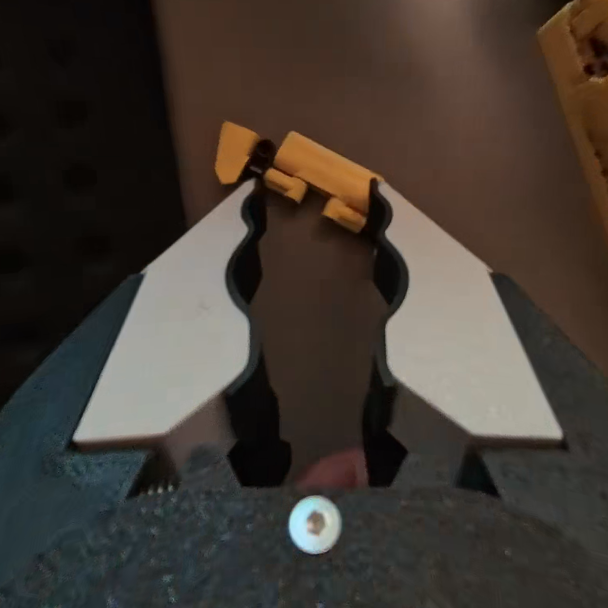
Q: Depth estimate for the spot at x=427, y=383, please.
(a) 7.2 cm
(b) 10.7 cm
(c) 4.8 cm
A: (a) 7.2 cm
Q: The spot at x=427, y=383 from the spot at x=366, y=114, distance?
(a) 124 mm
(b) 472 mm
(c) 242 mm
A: (a) 124 mm
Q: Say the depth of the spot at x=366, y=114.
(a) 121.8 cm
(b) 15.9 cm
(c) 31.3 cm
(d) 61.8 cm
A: (b) 15.9 cm
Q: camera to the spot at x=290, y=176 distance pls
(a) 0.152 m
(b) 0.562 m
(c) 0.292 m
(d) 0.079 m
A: (a) 0.152 m
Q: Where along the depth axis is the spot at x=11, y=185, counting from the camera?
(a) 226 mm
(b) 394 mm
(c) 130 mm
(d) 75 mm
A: (c) 130 mm
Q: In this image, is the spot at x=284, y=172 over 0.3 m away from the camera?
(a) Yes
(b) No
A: (b) No
